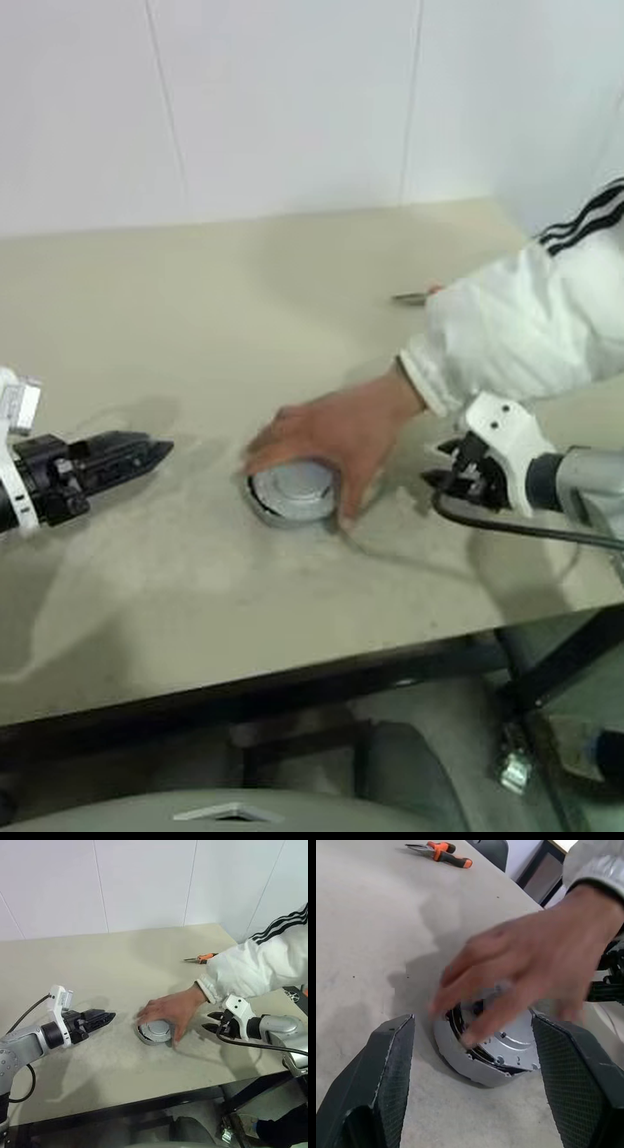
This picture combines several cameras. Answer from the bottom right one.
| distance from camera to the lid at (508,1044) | 16.8 centimetres. |
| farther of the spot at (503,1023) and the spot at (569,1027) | The spot at (503,1023). |
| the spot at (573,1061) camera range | 7.4 centimetres. |
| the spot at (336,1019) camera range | 14.8 centimetres. |
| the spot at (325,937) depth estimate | 18.6 centimetres. |
